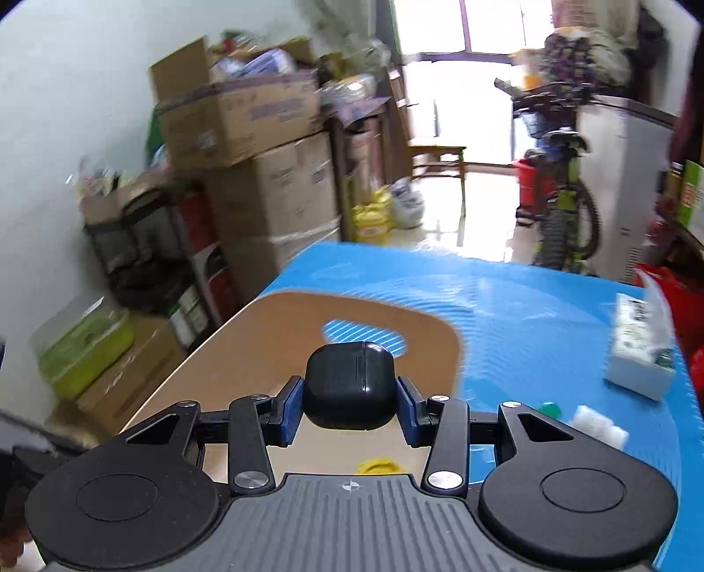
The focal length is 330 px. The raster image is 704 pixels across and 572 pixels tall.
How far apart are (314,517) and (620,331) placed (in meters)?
0.413

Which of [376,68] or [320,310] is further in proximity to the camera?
[376,68]

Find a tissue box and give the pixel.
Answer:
(637,347)

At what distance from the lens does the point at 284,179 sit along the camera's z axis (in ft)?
3.057

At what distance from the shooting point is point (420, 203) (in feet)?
5.643

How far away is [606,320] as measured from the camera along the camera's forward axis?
0.381 meters

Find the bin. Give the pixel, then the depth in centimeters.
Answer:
(247, 352), 30.6 centimeters

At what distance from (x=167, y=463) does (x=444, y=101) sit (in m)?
3.206

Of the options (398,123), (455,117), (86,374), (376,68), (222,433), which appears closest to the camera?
(222,433)

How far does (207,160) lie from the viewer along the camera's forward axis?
2.496ft

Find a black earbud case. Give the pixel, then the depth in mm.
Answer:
(347, 385), 120 mm

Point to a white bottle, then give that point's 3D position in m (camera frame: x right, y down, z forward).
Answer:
(595, 424), at (0.226, 0.107, 0.228)

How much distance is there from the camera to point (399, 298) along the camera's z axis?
1.589 feet

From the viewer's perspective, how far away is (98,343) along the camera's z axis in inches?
27.98

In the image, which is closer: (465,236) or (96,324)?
(96,324)

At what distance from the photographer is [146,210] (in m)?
0.804

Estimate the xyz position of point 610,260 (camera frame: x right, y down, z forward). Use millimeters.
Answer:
(1164, -218, 1124)

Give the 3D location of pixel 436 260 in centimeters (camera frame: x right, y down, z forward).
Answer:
(14.9, -8.6, 55.9)

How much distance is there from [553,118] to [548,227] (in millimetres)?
776

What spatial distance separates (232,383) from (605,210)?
1.584 metres

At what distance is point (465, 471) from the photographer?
6.0 centimetres
